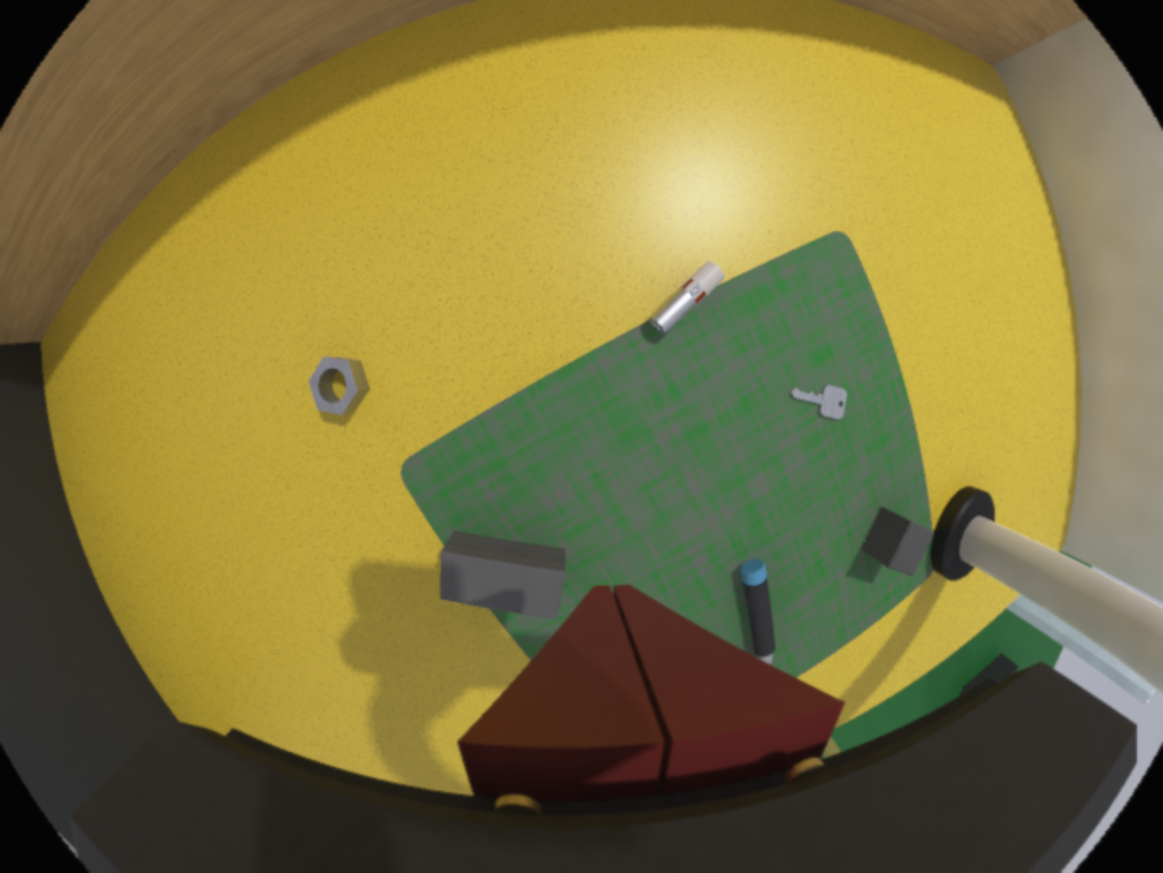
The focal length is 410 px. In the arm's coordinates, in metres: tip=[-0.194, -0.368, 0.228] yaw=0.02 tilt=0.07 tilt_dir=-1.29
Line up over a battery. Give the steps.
Battery: pixel (687, 298)
Going straight down, the gripper lands at: (587, 475)
Offset right in the image ≈ 0.055 m
Offset up in the image ≈ 0.102 m
Image right, in the arm's axes = (cos(yaw), sin(yaw)) = (cos(0.02), sin(0.02)) = (1.000, 0.020)
Image up, in the arm's axes = (-sin(yaw), cos(yaw)) = (-0.020, 1.000)
Move = offset right × image right + offset up × image up = 0.055 × (1.000, 0.020) + 0.102 × (-0.020, 1.000) = (0.053, 0.103) m
New position = tip + move = (-0.194, -0.368) + (0.053, 0.103) = (-0.141, -0.265) m
Length of the move = √(0.053² + 0.103²) = 0.116 m
Lined up already (within 0.02 m)? 0.116 ≥ 0.02, so no
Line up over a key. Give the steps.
Key: pixel (826, 400)
Going straight down, the gripper lands at: (587, 475)
Offset right in the image ≈ 0.157 m
Offset up in the image ≈ 0.045 m
Image right, in the arm's axes = (cos(yaw), sin(yaw)) = (cos(0.02), sin(0.02)) = (1.000, 0.020)
Image up, in the arm's axes = (-sin(yaw), cos(yaw)) = (-0.020, 1.000)
Move = offset right × image right + offset up × image up = 0.157 × (1.000, 0.020) + 0.045 × (-0.020, 1.000) = (0.156, 0.048) m
New position = tip + move = (-0.194, -0.368) + (0.156, 0.048) = (-0.038, -0.320) m
Length of the move = √(0.156² + 0.048²) = 0.163 m
Lined up already (within 0.02 m)? 0.163 ≥ 0.02, so no
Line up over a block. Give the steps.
Block: pixel (503, 574)
Going straight down, the gripper lands at: (587, 475)
Offset right in the image ≈ -0.049 m
Offset up in the image ≈ -0.048 m
Image right, in the arm's axes = (cos(yaw), sin(yaw)) = (cos(0.02), sin(0.02)) = (1.000, 0.020)
Image up, in the arm's axes = (-sin(yaw), cos(yaw)) = (-0.020, 1.000)
Move = offset right × image right + offset up × image up = -0.049 × (1.000, 0.020) + (-0.048) × (-0.020, 1.000) = (-0.048, -0.049) m
New position = tip + move = (-0.194, -0.368) + (-0.048, -0.049) = (-0.242, -0.417) m
Length of the move = √((-0.048)² + (-0.049)²) = 0.069 m
Lined up already (within 0.02 m)? 0.069 ≥ 0.02, so no
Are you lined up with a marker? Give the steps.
Marker: pixel (759, 608)
Going straight down, the gripper lands at: (587, 475)
Offset right in the image ≈ 0.116 m
Offset up in the image ≈ -0.095 m
Image right, in the arm's axes = (cos(yaw), sin(yaw)) = (cos(0.02), sin(0.02)) = (1.000, 0.020)
Image up, in the arm's axes = (-sin(yaw), cos(yaw)) = (-0.020, 1.000)
Move = offset right × image right + offset up × image up = 0.116 × (1.000, 0.020) + (-0.095) × (-0.020, 1.000) = (0.118, -0.093) m
New position = tip + move = (-0.194, -0.368) + (0.118, -0.093) = (-0.076, -0.461) m
Length of the move = √(0.118² + (-0.093)²) = 0.150 m
Lined up (within 0.02 m)? 0.150 ≥ 0.02, so no
